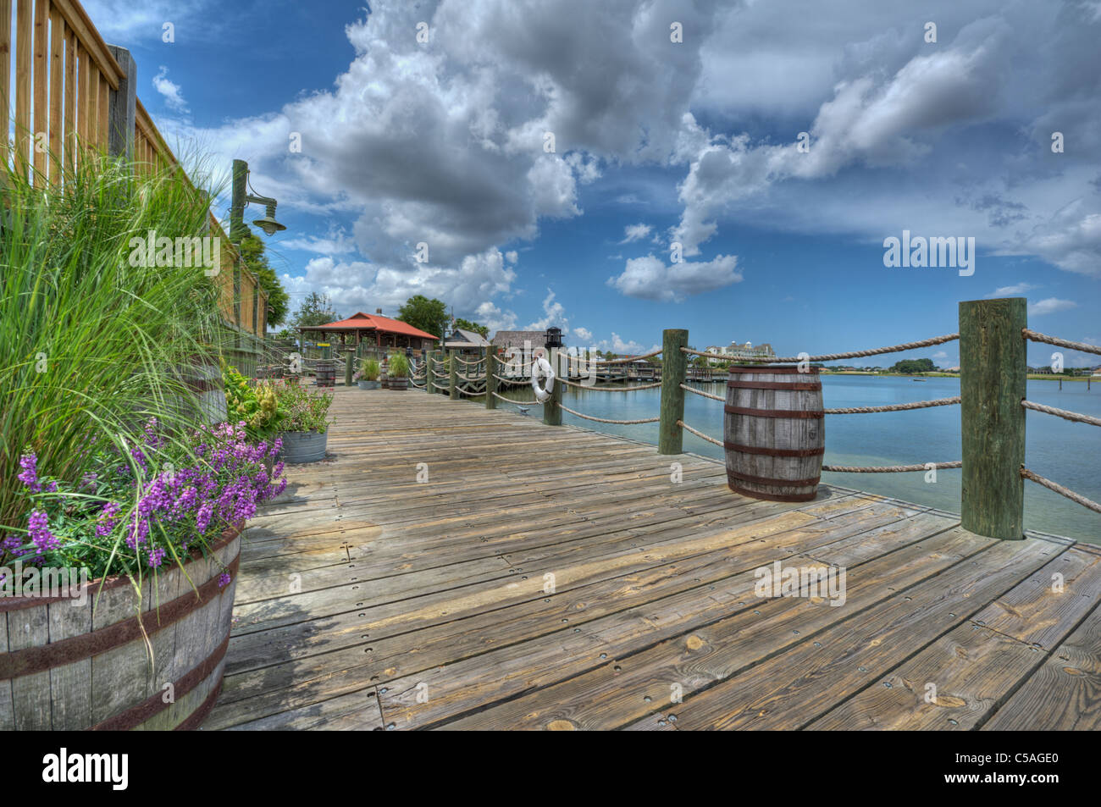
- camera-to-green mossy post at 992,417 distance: 3.15 m
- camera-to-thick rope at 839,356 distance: 3.80 m
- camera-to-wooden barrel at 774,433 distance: 3.65 m
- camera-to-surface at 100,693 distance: 1.48 m
